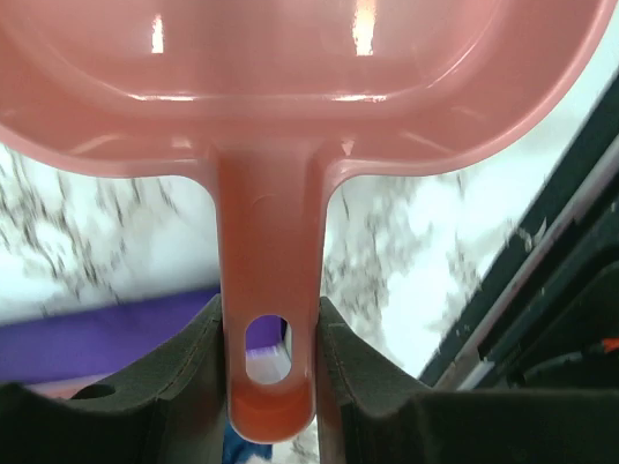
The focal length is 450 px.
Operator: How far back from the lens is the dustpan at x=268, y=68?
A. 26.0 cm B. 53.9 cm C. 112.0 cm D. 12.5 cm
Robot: D. 12.5 cm
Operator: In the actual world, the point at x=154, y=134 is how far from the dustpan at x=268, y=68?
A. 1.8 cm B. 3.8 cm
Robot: B. 3.8 cm
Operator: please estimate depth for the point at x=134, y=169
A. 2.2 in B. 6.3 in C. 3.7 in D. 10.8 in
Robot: C. 3.7 in
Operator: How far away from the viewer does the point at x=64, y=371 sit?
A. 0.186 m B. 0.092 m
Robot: A. 0.186 m
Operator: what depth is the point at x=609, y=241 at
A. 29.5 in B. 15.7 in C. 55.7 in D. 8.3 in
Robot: D. 8.3 in
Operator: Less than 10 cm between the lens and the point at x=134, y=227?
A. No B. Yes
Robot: A. No
